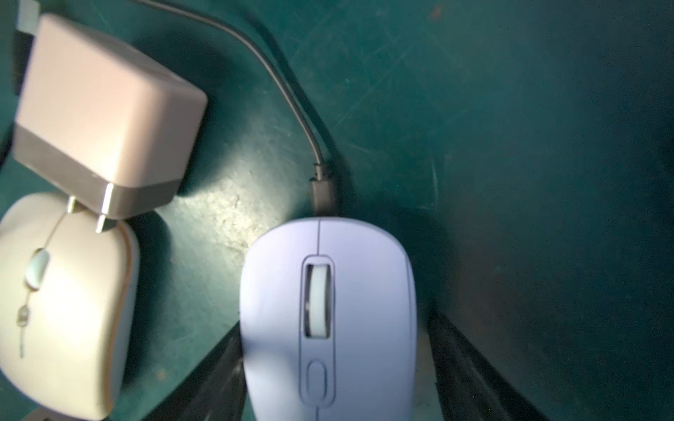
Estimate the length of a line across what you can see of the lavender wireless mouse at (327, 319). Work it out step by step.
Physical size: about 5.5 cm
Edge pixels: (240, 319), (416, 319)
Size in pixels = 416 - 240 = 176 px
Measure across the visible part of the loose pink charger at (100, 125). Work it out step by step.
Physical size: about 4.9 cm
Edge pixels: (73, 196), (131, 46)
Size in pixels = sqrt((131 - 73)^2 + (196 - 46)^2) = 161 px
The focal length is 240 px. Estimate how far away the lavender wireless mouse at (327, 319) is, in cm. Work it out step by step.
Depth = focal length * physical size / size in pixels = 240 * 5.5 / 176 = 7.5 cm
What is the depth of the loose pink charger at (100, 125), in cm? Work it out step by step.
Depth = focal length * physical size / size in pixels = 240 * 4.9 / 161 = 7.3 cm
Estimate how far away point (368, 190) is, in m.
0.090
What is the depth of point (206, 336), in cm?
11.4
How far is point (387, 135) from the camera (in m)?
0.085
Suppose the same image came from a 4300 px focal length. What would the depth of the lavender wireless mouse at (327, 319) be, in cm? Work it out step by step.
Depth = focal length * physical size / size in pixels = 4300 * 5.5 / 176 = 134.4 cm
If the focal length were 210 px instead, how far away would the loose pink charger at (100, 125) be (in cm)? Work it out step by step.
Depth = focal length * physical size / size in pixels = 210 * 4.9 / 161 = 6.4 cm
